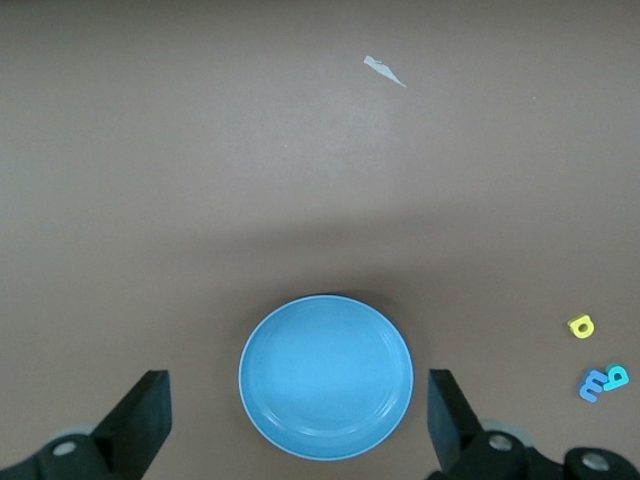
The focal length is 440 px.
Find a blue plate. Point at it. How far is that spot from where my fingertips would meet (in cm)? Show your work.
Where the fingertips would meet: at (300, 379), depth: about 16.4 cm
Blue plate: at (326, 366), depth: about 51.6 cm
Forward = object depth - fingertip depth = 51.6 - 16.4 = 35.2 cm
Right of the fingertips: about 0.8 cm
Down from the fingertips: about 11.8 cm
Distance = sqrt(forward^2 + right^2 + down^2) = sqrt(35.2^2 + 0.8^2 + 11.8^2) = 37.1 cm
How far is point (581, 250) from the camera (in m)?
0.51
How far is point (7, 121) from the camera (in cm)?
49.5
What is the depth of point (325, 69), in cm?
48.7
